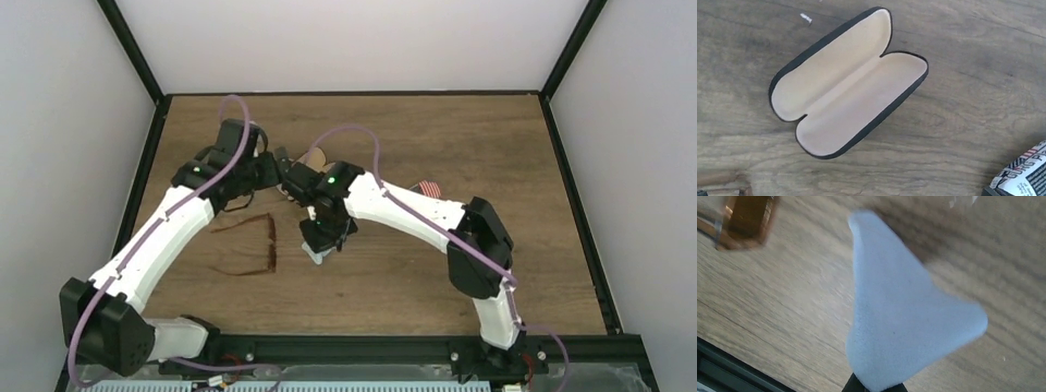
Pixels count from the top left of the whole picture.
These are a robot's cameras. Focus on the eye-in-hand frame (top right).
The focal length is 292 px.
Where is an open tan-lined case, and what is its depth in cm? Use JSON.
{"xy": [847, 82], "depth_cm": 31.8}
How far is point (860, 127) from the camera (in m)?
0.266
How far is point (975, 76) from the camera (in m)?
0.384
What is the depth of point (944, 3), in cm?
39.2
